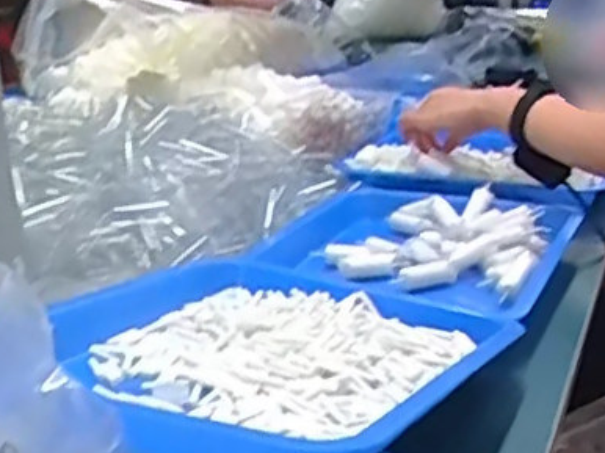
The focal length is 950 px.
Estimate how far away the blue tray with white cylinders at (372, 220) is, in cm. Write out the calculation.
Opposite edges: (255, 245), (554, 271)
Real size ≈ 29.2 cm
Apparent size = √((554 - 255)² + (271 - 245)²) = 300 px
Depth = focal length · real size / apparent size = 950 · 29.2 / 300 = 92.5 cm
